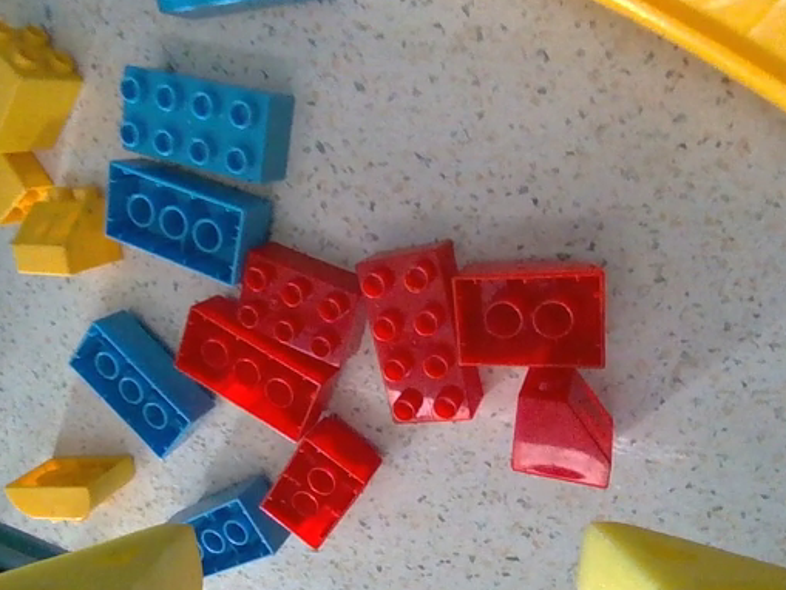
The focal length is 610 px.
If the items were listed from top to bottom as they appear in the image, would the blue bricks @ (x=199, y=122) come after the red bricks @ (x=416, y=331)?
No
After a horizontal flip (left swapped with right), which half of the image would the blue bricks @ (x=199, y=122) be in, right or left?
Right
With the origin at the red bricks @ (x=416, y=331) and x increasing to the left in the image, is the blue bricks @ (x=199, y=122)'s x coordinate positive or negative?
Positive
